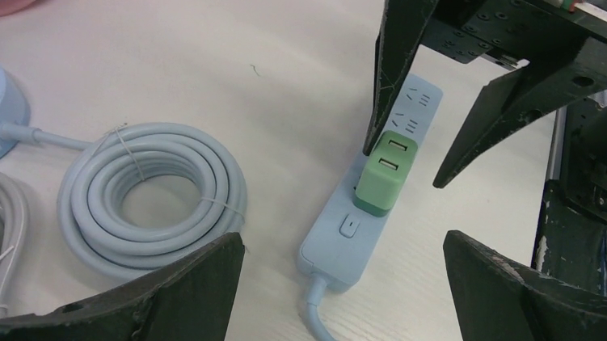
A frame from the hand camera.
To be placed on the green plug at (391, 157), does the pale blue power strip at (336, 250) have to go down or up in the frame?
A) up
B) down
A
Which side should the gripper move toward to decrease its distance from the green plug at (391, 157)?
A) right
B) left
A
